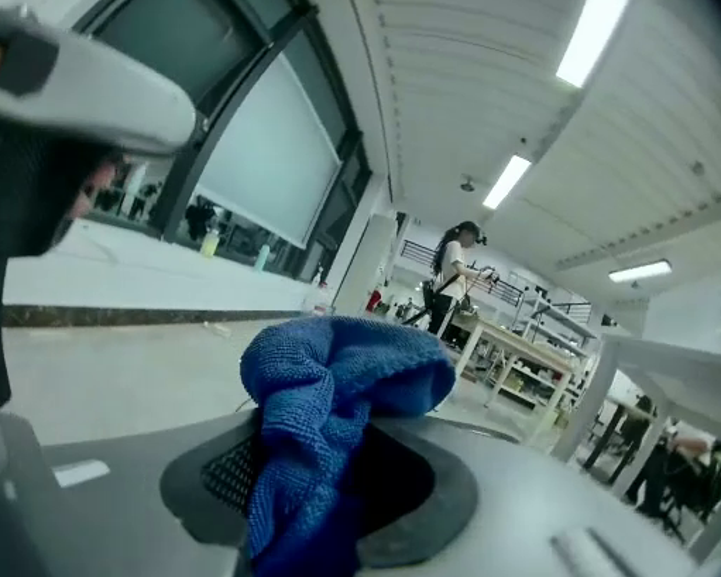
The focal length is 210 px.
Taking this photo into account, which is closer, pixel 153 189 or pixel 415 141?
pixel 153 189

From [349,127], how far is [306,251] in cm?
167.8

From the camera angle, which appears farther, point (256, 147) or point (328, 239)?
point (328, 239)

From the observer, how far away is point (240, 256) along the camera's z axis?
5.231 ft

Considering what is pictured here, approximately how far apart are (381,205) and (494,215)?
1907 millimetres

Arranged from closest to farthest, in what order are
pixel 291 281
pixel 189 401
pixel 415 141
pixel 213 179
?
1. pixel 189 401
2. pixel 213 179
3. pixel 291 281
4. pixel 415 141

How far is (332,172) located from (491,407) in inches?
128.01

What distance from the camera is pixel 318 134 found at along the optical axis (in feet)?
6.160

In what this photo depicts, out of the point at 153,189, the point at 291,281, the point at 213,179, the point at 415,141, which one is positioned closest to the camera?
the point at 153,189

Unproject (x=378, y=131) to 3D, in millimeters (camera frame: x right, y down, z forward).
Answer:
(285, -1951, 2416)

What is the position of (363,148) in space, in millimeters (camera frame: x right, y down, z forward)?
(93, -1992, 2828)

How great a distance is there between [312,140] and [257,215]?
3.126 feet

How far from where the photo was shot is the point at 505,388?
113.88 inches

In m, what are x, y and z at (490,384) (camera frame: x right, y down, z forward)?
(2.317, 1.609, 3.351)

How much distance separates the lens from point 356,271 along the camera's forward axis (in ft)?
10.307

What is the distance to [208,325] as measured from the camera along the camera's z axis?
3.302ft

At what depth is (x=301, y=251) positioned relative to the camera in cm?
242.5

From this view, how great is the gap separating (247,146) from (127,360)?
148.8 centimetres

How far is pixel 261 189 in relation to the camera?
153.8cm

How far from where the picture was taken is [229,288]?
1.167 meters

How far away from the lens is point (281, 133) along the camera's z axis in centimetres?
146.3

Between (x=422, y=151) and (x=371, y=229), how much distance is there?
1327 millimetres

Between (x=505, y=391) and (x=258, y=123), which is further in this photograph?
(x=505, y=391)
